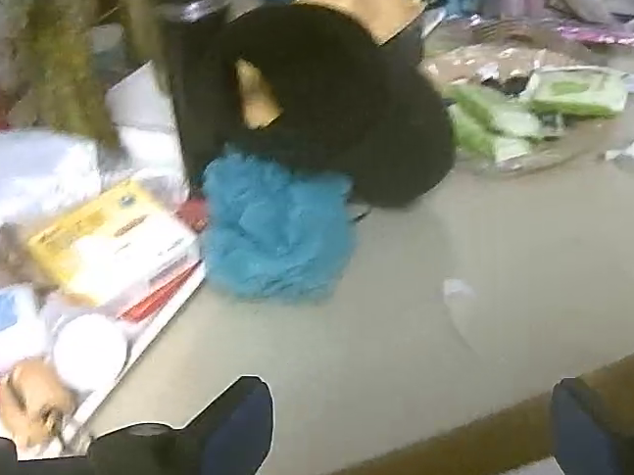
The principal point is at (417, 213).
<question>Estimate the offset from the camera to the black flask in centimeters, expressed along x right, y up, z forward.</question>
<answer>(-16.7, 13.8, 53.4)</answer>
<question>What is the position of the teal bath pouf expressed in the camera frame? Axes: x right, y up, z forward. Answer in centimeters.</question>
<answer>(-9.6, -0.2, 50.0)</answer>
